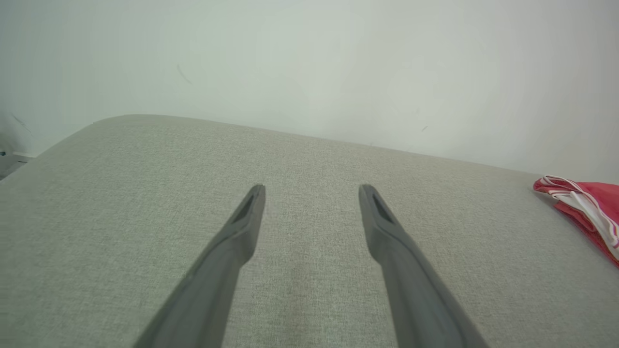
Question: whats closer to the camera pixel column 307, row 173 or pixel column 302, row 285
Tell me briefly.
Answer: Looks like pixel column 302, row 285.

Question: whats closer to the camera pixel column 153, row 173 or pixel column 474, row 93
Tell me briefly.
Answer: Looks like pixel column 153, row 173.

Question: whats closer to the camera pixel column 483, row 250 or pixel column 492, row 184
Tell me briefly.
Answer: Looks like pixel column 483, row 250.

Question: How far does pixel column 539, row 233 lie from the point of view of this shot in centimeters? Answer in a sentence.
Answer: That's 27.9 cm.

Question: How far would I have to move to get from pixel column 483, row 250 to pixel column 302, row 285 in a straight line in centimeters? Answer in a sentence.
Answer: I'd say 19.7 cm.

Question: Give an estimate of the distance between pixel column 153, row 173 and pixel column 539, row 233. Give it in centimeters. Answer in a sentence.
Answer: I'd say 46.9 cm.

